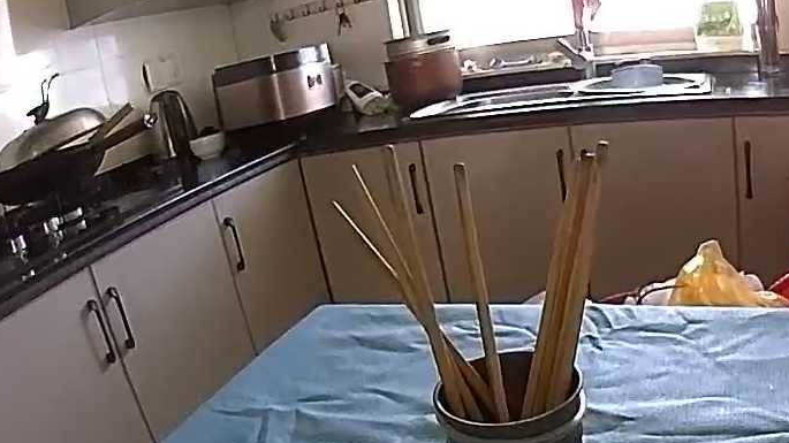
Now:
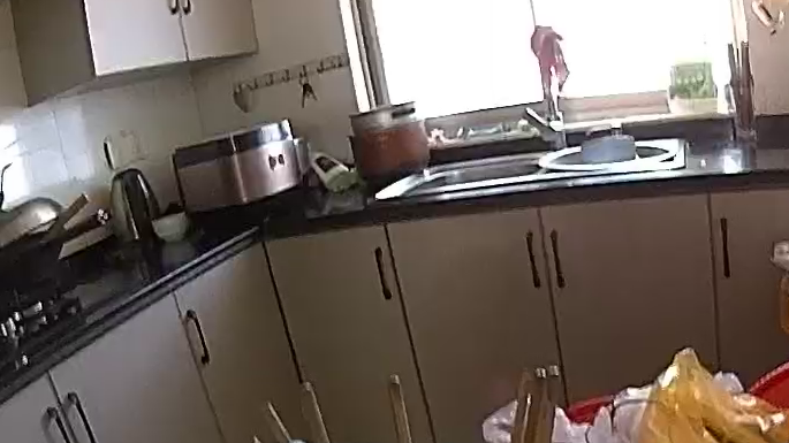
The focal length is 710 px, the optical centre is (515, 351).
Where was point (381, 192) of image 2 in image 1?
[415, 113]
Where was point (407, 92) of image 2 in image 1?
[440, 25]
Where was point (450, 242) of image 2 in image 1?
[482, 158]
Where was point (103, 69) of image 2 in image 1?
out of view
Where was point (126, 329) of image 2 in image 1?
[166, 230]
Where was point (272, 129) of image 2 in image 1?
[310, 52]
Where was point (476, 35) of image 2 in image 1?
out of view
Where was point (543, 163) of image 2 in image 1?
[573, 90]
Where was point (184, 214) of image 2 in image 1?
[221, 133]
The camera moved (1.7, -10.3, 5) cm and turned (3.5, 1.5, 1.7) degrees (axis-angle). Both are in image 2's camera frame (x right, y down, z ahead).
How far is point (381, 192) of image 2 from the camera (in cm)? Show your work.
Match in image 1: (415, 113)
Lens distortion: too large to triangulate
Estimated depth ≈ 179.6 cm
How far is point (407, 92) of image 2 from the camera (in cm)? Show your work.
Match in image 1: (440, 25)
Lens distortion: too large to triangulate
Estimated depth ≈ 214.0 cm
